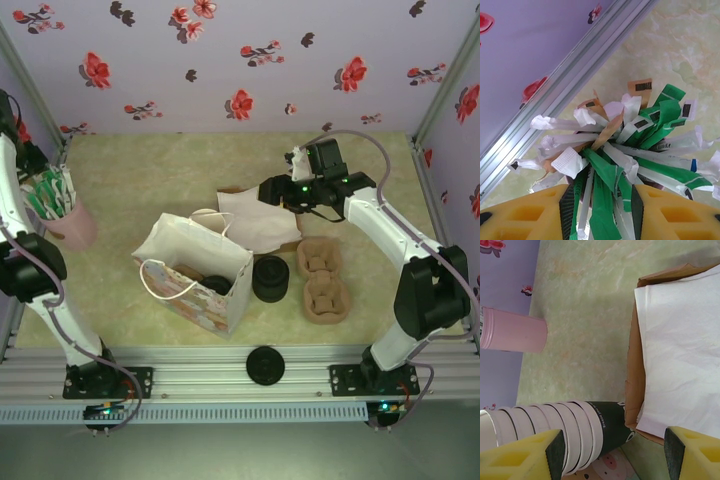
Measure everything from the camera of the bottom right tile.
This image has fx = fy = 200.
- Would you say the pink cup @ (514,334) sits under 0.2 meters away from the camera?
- Nope.
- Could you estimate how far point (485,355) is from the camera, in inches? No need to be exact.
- Around 26 inches.
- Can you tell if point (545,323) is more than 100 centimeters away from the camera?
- Nope.
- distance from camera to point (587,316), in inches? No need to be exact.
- It's about 17 inches away.
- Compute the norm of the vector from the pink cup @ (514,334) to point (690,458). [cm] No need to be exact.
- Somewhere around 51 centimeters.
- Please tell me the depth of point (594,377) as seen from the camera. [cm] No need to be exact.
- Estimated at 40 centimeters.
